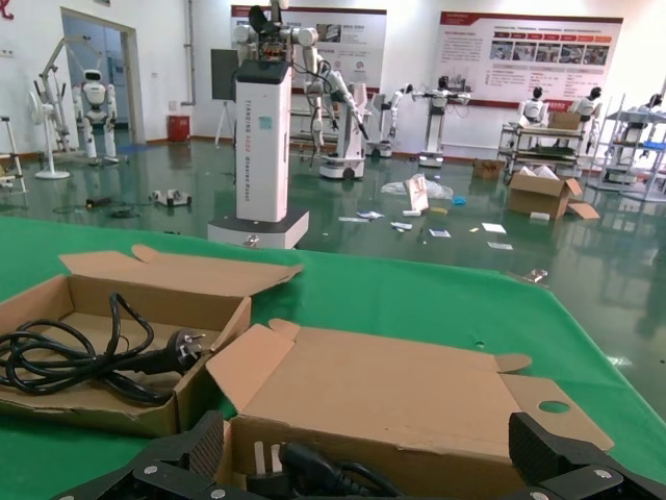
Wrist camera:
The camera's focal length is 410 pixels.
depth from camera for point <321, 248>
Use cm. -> 309.7
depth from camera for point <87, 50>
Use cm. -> 561.7
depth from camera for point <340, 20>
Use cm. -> 641.9
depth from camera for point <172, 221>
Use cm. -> 353.9
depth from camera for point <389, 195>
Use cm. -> 494.4
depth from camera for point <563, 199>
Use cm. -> 440.3
